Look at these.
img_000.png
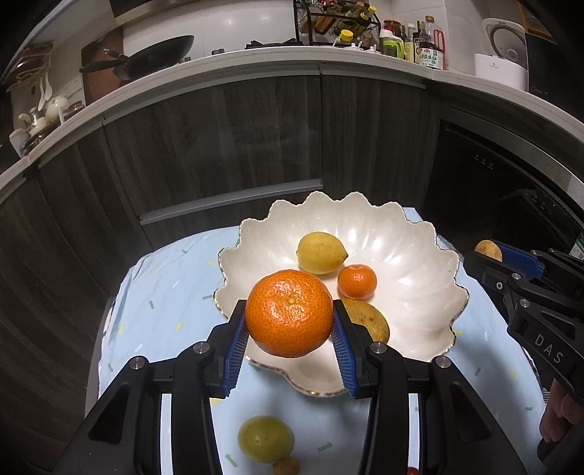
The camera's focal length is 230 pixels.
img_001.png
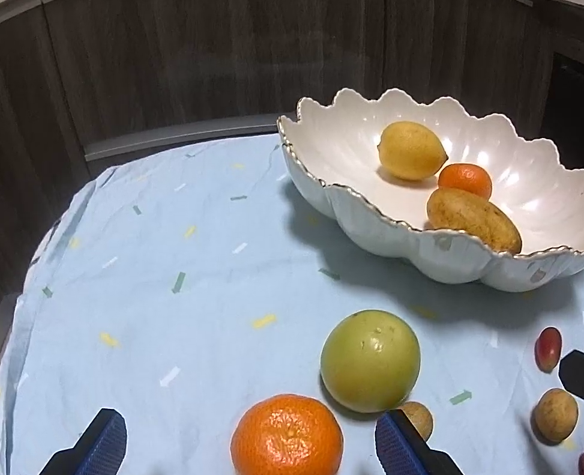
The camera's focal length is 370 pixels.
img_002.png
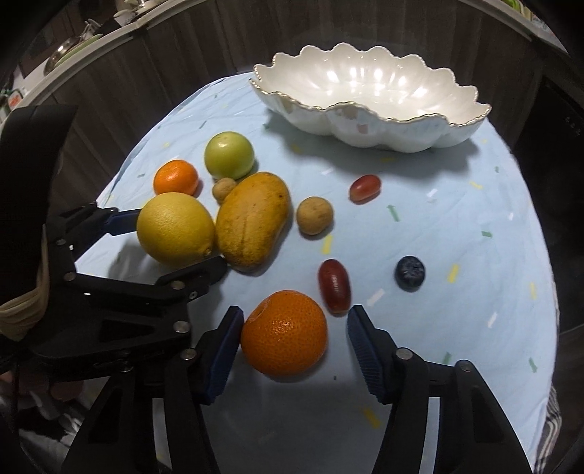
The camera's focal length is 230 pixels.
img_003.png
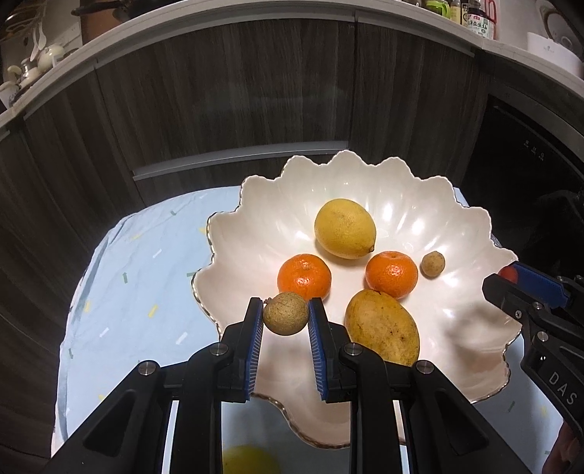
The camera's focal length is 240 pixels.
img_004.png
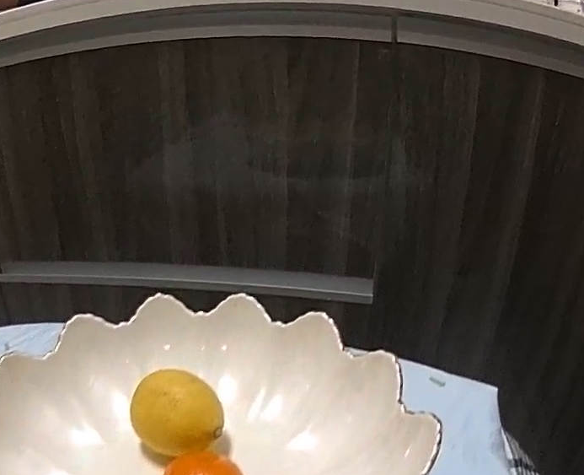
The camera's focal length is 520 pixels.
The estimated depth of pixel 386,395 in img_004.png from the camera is 11.7 in.
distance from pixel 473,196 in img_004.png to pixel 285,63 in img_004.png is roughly 10.7 in
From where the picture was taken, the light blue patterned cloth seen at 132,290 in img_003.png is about 8.4 in away.
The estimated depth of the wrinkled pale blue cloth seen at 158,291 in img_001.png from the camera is 8.8 in.
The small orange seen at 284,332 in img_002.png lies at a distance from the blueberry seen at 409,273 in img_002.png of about 3.4 in.
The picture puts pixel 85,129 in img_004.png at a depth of 25.6 in.
